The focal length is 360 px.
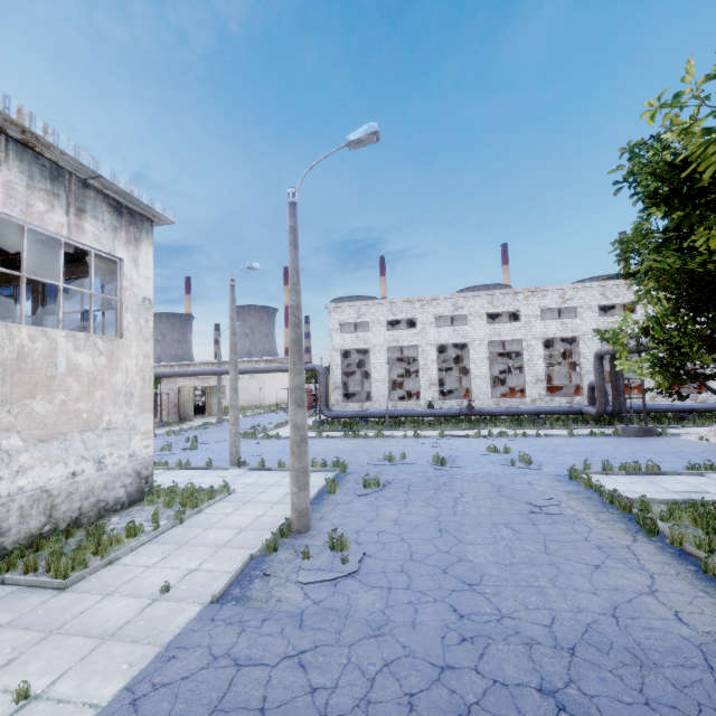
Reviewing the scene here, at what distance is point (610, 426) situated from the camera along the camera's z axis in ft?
77.9

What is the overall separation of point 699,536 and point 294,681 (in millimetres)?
8192

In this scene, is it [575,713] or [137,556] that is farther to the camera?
[137,556]

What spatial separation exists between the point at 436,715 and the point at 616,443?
1940cm

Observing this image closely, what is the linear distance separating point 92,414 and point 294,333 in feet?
21.6

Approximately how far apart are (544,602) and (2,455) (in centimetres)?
1155

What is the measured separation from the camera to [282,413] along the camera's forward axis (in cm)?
4678

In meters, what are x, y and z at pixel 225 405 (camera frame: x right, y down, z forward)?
(-22.13, 7.94, 59.75)

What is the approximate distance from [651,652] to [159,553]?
358 inches

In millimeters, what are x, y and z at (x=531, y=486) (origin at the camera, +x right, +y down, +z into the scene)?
(5854, 4311, 12047)

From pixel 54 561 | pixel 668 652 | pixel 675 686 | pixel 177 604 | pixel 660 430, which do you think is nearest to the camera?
pixel 675 686

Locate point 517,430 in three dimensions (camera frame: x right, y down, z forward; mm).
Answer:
(10952, 4957, 24594)

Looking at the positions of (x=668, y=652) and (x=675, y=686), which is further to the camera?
(x=668, y=652)

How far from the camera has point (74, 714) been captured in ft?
13.6

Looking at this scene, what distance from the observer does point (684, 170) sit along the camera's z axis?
4227 mm

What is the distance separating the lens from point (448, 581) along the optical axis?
21.6 feet

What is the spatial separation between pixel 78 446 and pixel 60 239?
18.9 ft

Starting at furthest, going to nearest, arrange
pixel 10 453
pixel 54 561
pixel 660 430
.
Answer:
pixel 660 430
pixel 10 453
pixel 54 561

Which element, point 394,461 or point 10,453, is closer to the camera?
point 10,453

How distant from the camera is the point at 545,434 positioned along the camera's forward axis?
846 inches

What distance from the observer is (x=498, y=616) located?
555 centimetres

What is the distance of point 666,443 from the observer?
18.2m

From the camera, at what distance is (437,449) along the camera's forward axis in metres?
19.0
